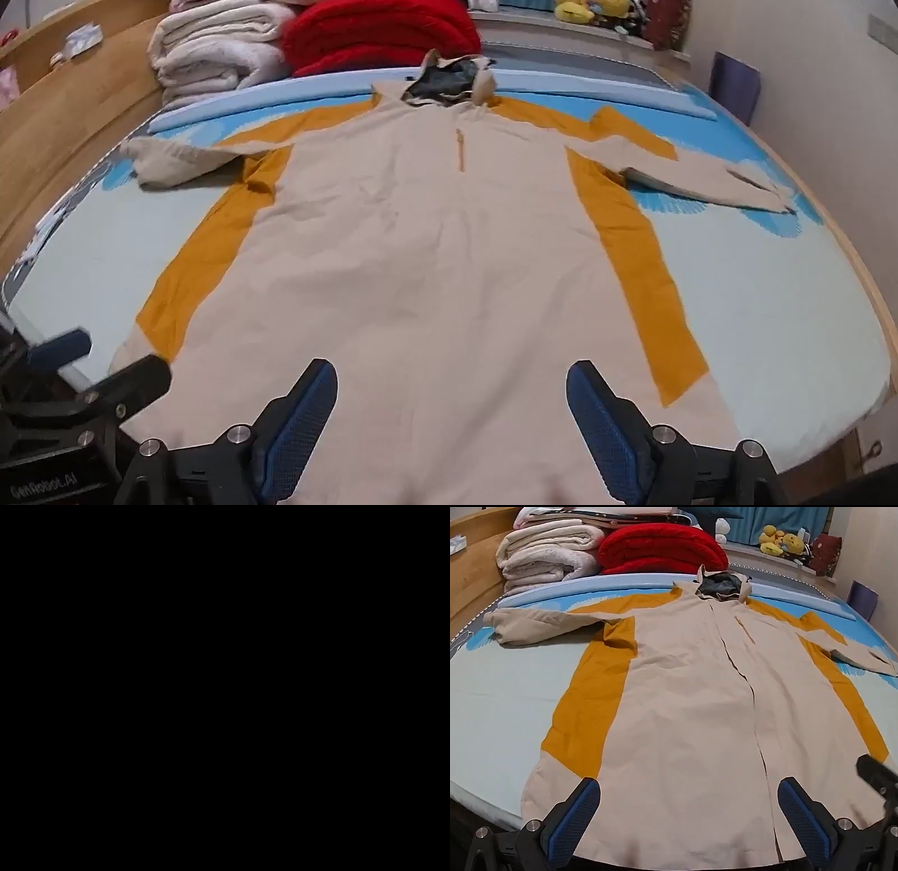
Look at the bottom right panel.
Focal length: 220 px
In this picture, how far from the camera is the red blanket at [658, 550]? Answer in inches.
Around 30.7 in.
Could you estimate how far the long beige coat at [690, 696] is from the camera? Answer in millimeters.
I'd estimate 325 mm.
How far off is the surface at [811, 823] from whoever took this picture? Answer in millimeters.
About 61 mm from the camera.
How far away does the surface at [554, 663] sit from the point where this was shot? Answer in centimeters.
Somewhere near 40.8 cm.
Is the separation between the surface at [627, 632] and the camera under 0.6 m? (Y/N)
Y
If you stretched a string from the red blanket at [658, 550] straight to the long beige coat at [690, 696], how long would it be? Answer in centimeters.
~76.6 cm
